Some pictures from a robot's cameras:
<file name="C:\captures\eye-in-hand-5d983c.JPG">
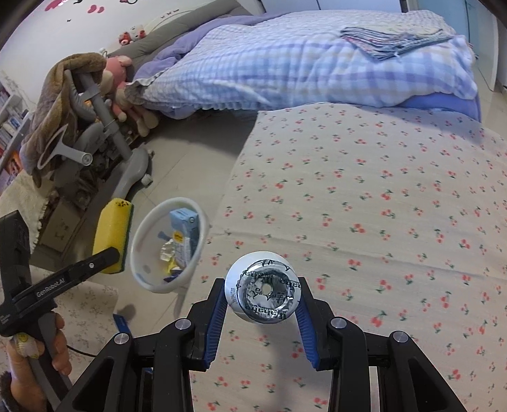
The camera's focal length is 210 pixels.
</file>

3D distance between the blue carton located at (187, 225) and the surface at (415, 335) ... 36.1 centimeters
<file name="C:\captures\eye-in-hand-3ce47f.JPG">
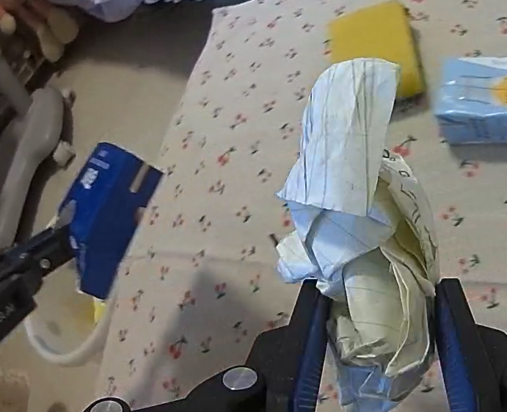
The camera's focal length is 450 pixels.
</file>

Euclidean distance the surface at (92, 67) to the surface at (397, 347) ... 157.1 centimeters
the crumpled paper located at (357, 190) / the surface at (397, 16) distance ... 25.4 centimeters
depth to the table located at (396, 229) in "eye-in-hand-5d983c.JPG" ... 20.9 centimeters
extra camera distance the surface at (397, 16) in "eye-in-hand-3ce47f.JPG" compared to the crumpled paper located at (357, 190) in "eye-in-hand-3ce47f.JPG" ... 19.9 centimeters
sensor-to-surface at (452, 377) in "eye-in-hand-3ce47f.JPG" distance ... 8.2 centimeters
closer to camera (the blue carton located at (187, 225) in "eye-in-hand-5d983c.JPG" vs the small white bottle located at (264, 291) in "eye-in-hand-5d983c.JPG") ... the small white bottle
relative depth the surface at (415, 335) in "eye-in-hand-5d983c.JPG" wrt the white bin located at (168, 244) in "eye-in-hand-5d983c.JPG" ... -30.4 centimeters
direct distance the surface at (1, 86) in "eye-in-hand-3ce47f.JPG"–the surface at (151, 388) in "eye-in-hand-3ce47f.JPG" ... 126.8 centimeters
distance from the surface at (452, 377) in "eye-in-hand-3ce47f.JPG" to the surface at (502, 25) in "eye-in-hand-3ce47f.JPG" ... 29.9 centimeters
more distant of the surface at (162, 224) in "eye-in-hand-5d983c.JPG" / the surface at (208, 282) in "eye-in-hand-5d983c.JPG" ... the surface at (162, 224) in "eye-in-hand-5d983c.JPG"
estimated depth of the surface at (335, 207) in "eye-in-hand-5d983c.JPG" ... 25.6 centimeters
